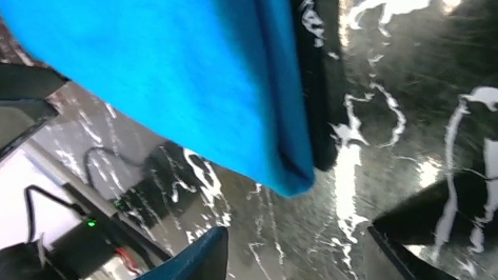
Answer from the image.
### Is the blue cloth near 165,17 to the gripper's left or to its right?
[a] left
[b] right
[a]

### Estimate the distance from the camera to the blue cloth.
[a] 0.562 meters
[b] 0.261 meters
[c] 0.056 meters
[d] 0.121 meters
[d]

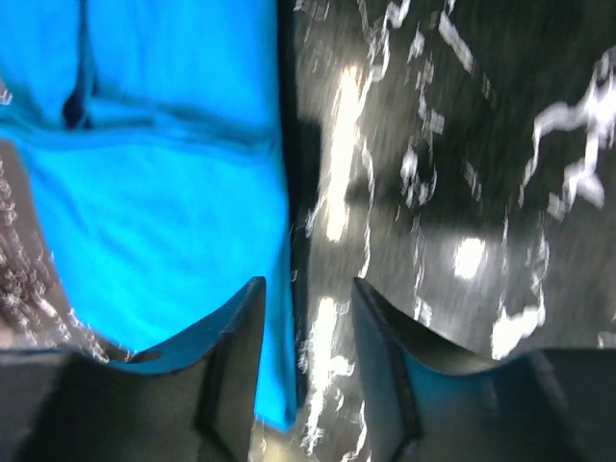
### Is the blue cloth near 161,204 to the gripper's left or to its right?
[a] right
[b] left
[b]

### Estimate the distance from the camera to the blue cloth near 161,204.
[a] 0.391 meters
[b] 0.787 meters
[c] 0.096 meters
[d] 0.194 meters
[d]

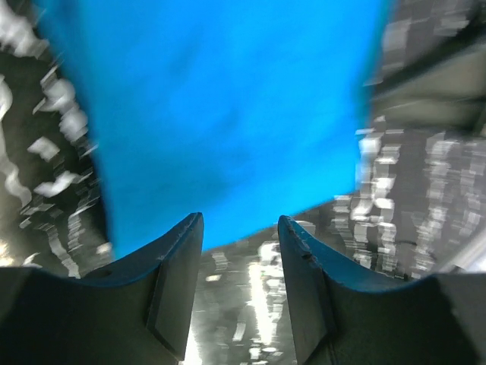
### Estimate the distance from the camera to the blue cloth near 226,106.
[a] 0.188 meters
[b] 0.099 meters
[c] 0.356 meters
[a]

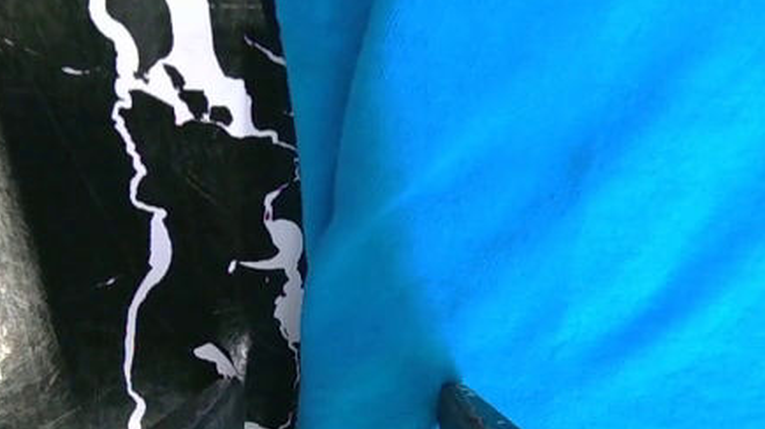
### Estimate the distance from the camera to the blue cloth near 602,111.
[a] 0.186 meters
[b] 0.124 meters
[b]

